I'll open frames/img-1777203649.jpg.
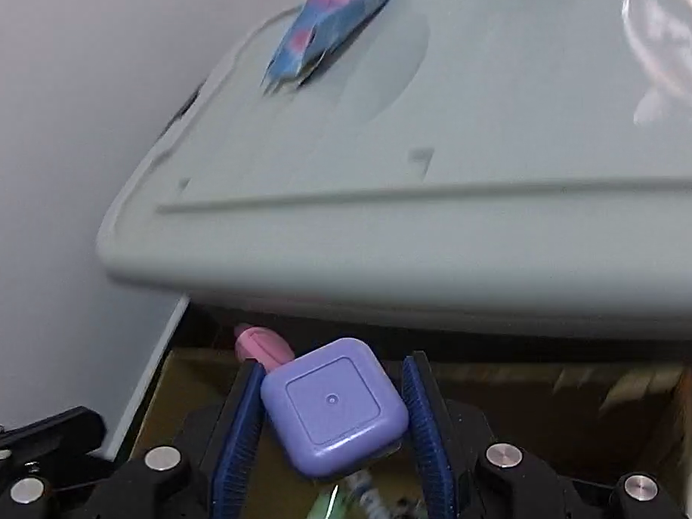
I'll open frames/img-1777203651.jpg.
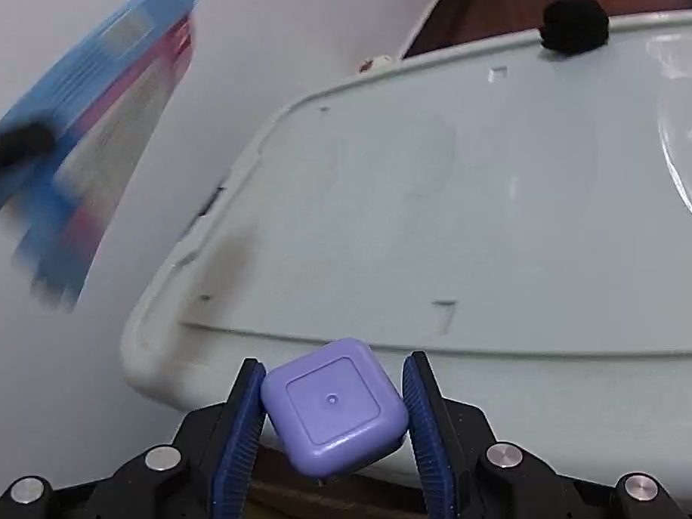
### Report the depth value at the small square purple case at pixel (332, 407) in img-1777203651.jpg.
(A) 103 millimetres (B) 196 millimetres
A

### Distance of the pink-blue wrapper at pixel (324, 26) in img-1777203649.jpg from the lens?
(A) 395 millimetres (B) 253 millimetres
A

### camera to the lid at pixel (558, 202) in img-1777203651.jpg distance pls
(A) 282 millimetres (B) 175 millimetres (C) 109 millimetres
A

